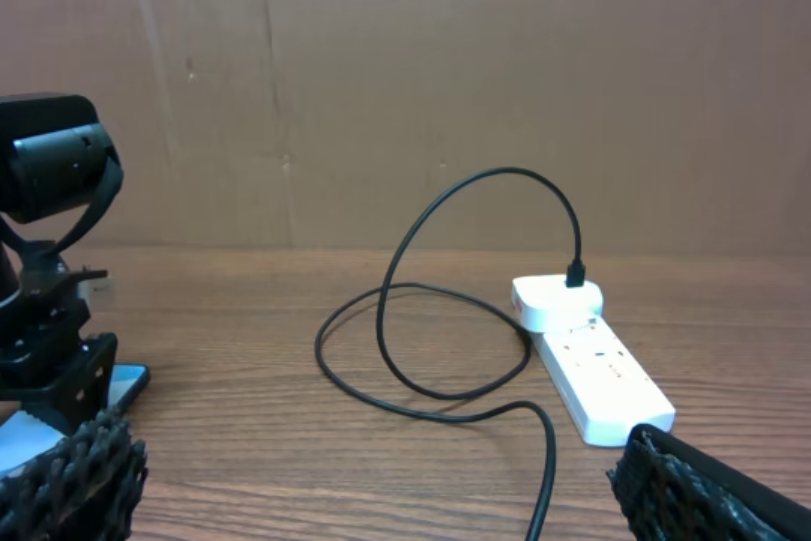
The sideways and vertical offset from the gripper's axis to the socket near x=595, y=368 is 15.3 centimeters right and 14.8 centimeters down.
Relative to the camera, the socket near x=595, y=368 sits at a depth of 36.3 centimeters.
